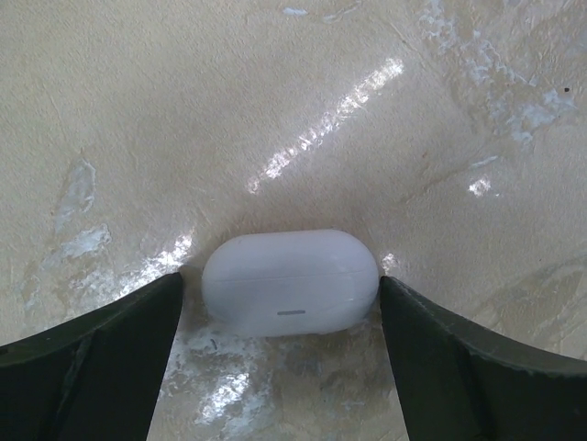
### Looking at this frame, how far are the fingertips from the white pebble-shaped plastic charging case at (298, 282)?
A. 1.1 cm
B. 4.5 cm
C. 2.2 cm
C

